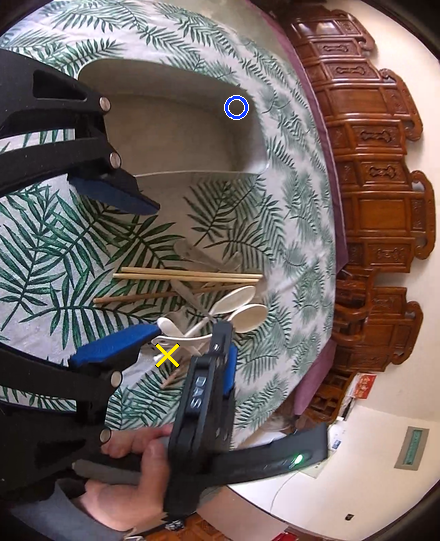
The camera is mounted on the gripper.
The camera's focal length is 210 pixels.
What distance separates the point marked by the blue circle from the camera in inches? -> roughly 8.1 inches
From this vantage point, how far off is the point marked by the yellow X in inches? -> roughly 8.3 inches
